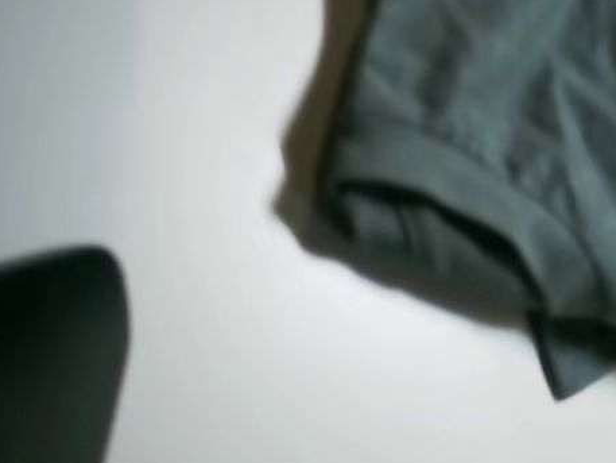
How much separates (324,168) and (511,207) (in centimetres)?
6.2

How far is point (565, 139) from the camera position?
249mm

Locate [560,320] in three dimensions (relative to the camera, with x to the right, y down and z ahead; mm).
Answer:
(95, 33, 265)

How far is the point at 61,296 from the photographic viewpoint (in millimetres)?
84

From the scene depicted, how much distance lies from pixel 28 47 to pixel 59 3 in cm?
1.6

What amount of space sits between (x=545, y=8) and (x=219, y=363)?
16.3cm

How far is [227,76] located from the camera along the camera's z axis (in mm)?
238

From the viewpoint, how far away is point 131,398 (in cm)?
20.1

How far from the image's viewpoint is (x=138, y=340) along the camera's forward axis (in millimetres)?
205

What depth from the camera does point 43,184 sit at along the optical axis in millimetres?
208

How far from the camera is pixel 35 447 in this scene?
78 mm

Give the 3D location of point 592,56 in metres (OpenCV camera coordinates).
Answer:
(0.102, -0.063, 0.262)

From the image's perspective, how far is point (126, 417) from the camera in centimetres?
19.9

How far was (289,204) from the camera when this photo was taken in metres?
0.23

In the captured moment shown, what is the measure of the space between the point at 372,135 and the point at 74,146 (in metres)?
0.08

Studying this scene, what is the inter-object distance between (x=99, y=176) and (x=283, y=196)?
5.3 cm

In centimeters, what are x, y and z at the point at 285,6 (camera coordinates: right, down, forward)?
(-0.6, -7.1, 25.3)

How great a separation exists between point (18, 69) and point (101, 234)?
47mm
